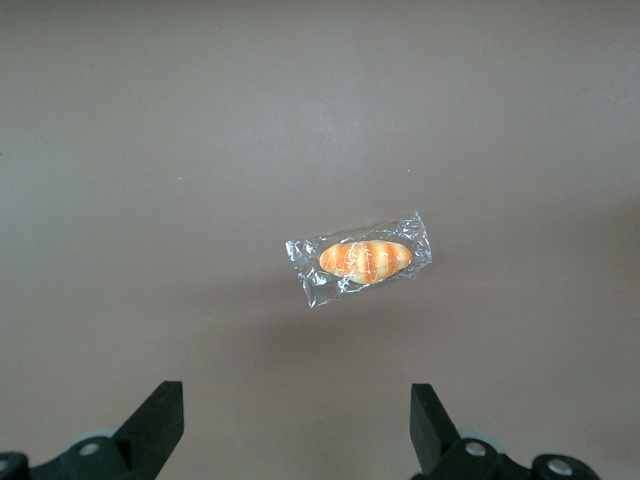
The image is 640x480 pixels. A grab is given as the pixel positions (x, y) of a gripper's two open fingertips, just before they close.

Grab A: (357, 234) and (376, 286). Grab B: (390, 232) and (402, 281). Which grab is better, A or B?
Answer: A

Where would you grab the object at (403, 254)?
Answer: [[361, 231], [375, 289]]

